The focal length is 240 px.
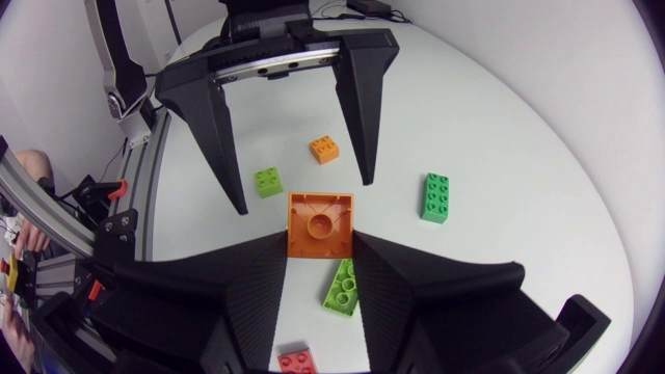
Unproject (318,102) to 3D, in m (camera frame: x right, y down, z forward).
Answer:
(-0.010, -0.138, 0.434)

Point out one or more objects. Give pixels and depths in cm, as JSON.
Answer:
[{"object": "small lime brick", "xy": [269, 181], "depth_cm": 30.1}, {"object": "red brick", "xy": [296, 359], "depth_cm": 17.1}, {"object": "dark green brick", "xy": [435, 195], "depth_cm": 27.1}, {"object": "long lime brick", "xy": [342, 288], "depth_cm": 21.5}, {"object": "small orange brick", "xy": [324, 149], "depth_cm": 32.7}]

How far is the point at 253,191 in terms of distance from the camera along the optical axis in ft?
1.038

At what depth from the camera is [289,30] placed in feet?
0.395

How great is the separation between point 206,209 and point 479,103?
57.0 centimetres

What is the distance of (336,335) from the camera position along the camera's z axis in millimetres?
201

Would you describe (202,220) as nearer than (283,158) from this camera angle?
Yes

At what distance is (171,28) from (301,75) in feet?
8.301

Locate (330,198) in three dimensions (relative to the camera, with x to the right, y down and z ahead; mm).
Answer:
(4, 12, 119)

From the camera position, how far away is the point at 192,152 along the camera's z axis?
1.223ft

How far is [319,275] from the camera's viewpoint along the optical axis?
0.797 feet

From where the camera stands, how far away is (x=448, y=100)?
432 millimetres

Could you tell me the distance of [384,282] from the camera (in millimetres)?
61

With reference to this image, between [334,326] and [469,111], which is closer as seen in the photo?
[334,326]

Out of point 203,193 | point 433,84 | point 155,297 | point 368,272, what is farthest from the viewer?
point 433,84

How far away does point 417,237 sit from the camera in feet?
0.862

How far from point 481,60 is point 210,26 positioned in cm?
125.2

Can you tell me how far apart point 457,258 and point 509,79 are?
0.584 metres
